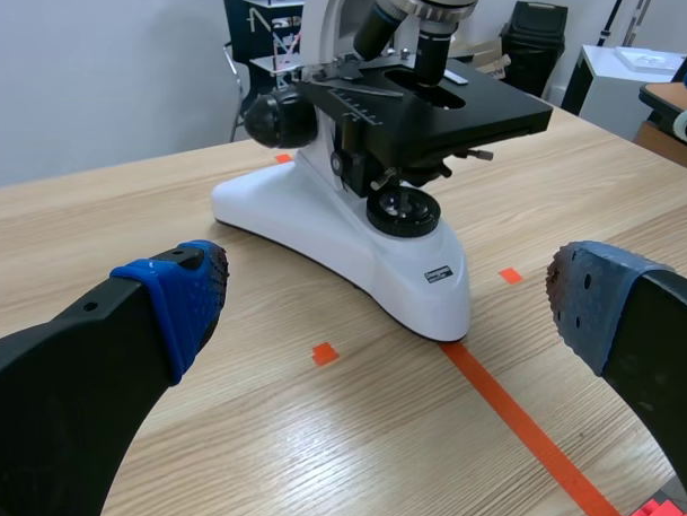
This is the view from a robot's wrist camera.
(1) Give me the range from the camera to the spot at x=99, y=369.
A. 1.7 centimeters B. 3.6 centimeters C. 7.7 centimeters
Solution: C. 7.7 centimeters
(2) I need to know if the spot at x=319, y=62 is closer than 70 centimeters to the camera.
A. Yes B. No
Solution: A. Yes
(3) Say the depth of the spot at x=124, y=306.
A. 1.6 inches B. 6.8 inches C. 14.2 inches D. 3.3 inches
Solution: D. 3.3 inches
